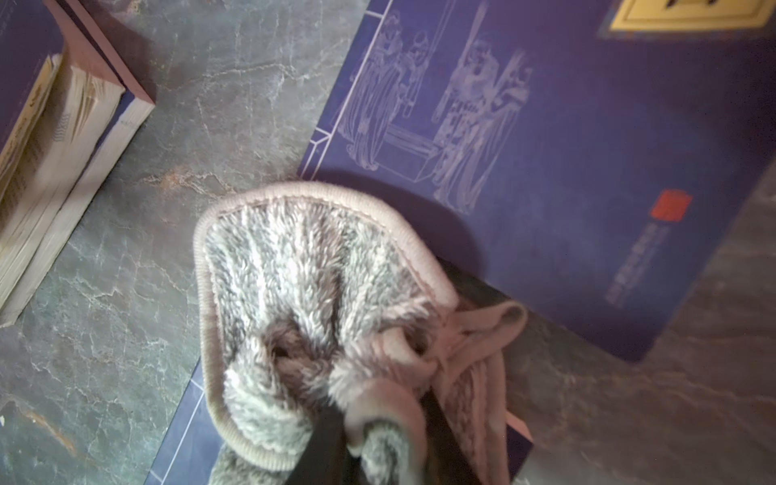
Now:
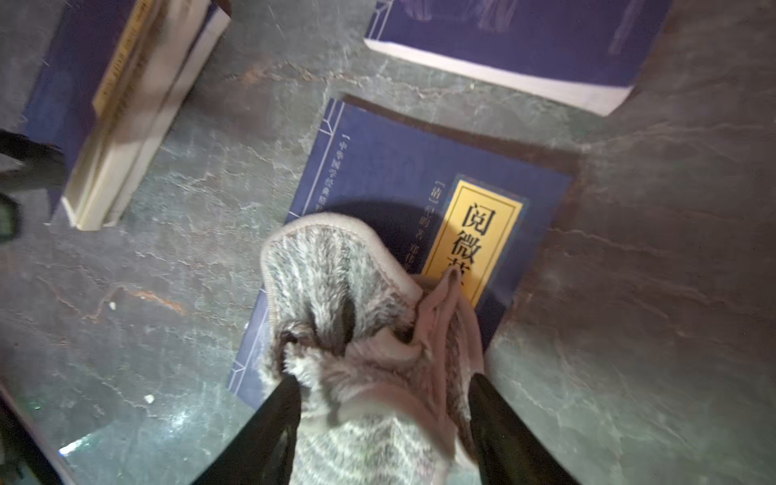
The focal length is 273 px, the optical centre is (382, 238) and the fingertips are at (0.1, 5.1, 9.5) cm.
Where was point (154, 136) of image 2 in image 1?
[60, 230]
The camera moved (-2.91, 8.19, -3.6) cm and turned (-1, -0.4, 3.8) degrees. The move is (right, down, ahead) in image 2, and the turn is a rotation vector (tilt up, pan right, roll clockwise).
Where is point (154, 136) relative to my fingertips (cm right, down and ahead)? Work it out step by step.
Same point in image 1: (60, 230)
Lens distortion: small
Without the rotation = (60, 230) rotated by (1, 0.4, -3.8) degrees = (65, 246)
Parallax in y = 246 - 136 = 110 px
Pixels from centre = 246 - 238 = 8 px
Depth = (focal length * move down - pixels from centre * move ahead) / parallax = (273 * 8.19 - 8 * (-3.6)) / 110 = (2235.87 - (-28.8)) / 110 = 2264.67 / 110 = 20.6 cm
Right of the camera: about -17.3 cm
Down from the camera: about -7.2 cm
From the fingertips = (right, down, depth) - fingertips = (-17.3, -7.2, 20.6) - (0.1, 5.1, 9.5) = (-17.4, -12.3, 11.1) cm
If I closed now, would that point be between the fingertips? no
